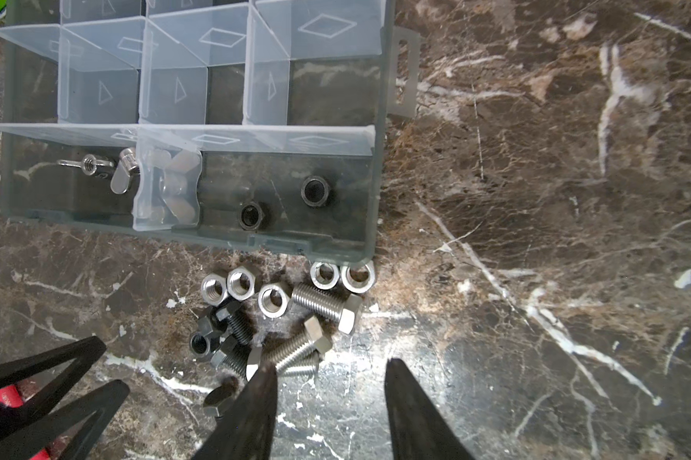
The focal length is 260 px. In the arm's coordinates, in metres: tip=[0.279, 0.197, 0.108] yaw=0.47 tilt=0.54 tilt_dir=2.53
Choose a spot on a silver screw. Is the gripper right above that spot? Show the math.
Silver screw: pixel (341, 310)
Going straight down, the gripper lands at: (363, 307)
Error right in the picture ≈ -0.014 m
Error up in the picture ≈ -0.002 m
Picture right, in the arm's axes = (cos(yaw), sin(yaw)) = (cos(0.47), sin(0.47)) = (0.892, 0.453)
Picture up, in the arm's axes = (-sin(yaw), cos(yaw)) = (-0.453, 0.892)
Move = error right × picture right + error up × picture up = -0.014 × (0.892, 0.453) + (-0.002) × (-0.453, 0.892) = (-0.012, -0.008) m
Target = tip + move = (0.279, 0.197) + (-0.012, -0.008) = (0.267, 0.189) m
Length of the move = √((-0.012)² + (-0.008)²) = 0.014 m
Lined up (within 0.02 m)? 0.014 < 0.02, so yes
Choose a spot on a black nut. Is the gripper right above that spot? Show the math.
Black nut: pixel (212, 328)
Going straight down, the gripper lands at: (363, 307)
Error right in the picture ≈ -0.114 m
Error up in the picture ≈ -0.022 m
Picture right, in the arm's axes = (cos(yaw), sin(yaw)) = (cos(0.47), sin(0.47)) = (0.892, 0.453)
Picture up, in the arm's axes = (-sin(yaw), cos(yaw)) = (-0.453, 0.892)
Move = error right × picture right + error up × picture up = -0.114 × (0.892, 0.453) + (-0.022) × (-0.453, 0.892) = (-0.092, -0.071) m
Target = tip + move = (0.279, 0.197) + (-0.092, -0.071) = (0.187, 0.126) m
Length of the move = √((-0.092)² + (-0.071)²) = 0.116 m
Lined up (within 0.02 m)? 0.116 ≥ 0.02, so no
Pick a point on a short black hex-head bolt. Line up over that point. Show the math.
Short black hex-head bolt: pixel (230, 313)
Going straight down, the gripper lands at: (363, 307)
Error right in the picture ≈ -0.101 m
Error up in the picture ≈ -0.011 m
Picture right, in the arm's axes = (cos(yaw), sin(yaw)) = (cos(0.47), sin(0.47)) = (0.892, 0.453)
Picture up, in the arm's axes = (-sin(yaw), cos(yaw)) = (-0.453, 0.892)
Move = error right × picture right + error up × picture up = -0.101 × (0.892, 0.453) + (-0.011) × (-0.453, 0.892) = (-0.085, -0.056) m
Target = tip + move = (0.279, 0.197) + (-0.085, -0.056) = (0.194, 0.141) m
Length of the move = √((-0.085)² + (-0.056)²) = 0.102 m
Lined up already (within 0.02 m)? 0.102 ≥ 0.02, so no
